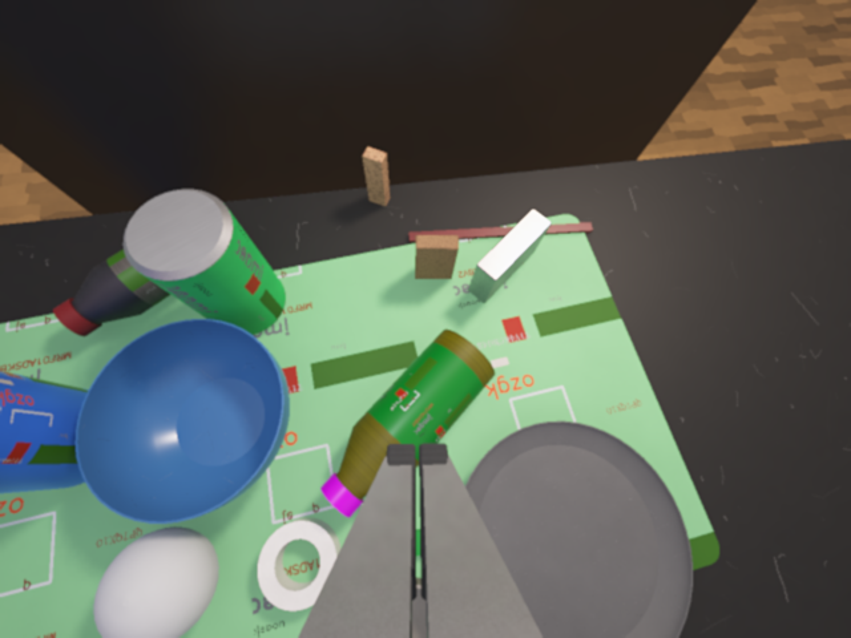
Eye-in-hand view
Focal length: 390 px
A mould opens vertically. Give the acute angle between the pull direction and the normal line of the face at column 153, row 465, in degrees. 45 deg.
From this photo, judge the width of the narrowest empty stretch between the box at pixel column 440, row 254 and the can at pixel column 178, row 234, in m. 0.119 m.
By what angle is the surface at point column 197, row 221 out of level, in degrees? 0 deg.
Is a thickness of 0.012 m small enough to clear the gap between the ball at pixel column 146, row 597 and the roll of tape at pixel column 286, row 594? Yep.
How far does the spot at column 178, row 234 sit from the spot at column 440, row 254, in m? 0.186 m.
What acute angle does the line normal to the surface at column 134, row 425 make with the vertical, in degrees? 53 deg.
